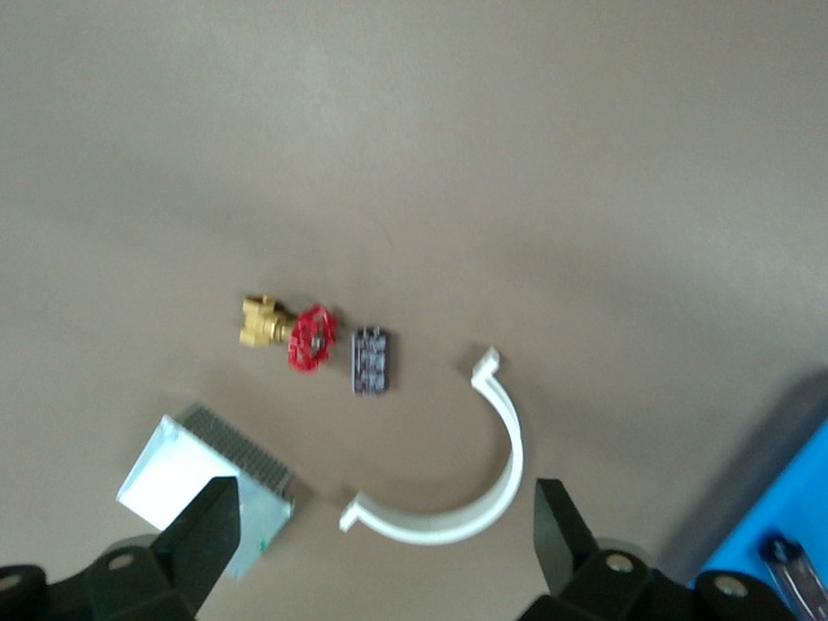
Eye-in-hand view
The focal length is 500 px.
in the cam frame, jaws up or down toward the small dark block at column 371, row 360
up
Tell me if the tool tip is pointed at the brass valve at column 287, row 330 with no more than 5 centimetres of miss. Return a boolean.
false
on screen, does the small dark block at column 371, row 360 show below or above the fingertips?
above
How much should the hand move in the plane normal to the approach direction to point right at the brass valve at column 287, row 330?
left by 8.9 centimetres, up by 3.2 centimetres
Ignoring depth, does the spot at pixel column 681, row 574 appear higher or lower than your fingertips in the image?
lower
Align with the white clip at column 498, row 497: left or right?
right
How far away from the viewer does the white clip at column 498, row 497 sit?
roughly 39.9 centimetres
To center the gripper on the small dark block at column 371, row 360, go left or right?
left
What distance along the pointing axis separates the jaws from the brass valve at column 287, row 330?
roughly 21.9 centimetres
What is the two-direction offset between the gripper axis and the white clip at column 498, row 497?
right by 7.4 centimetres, down by 10.3 centimetres
